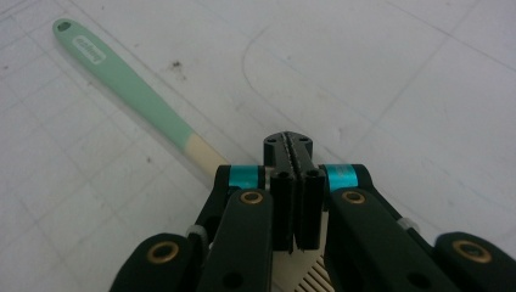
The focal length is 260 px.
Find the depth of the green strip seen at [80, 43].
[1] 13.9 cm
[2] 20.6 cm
1
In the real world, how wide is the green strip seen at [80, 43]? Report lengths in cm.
1.3 cm.
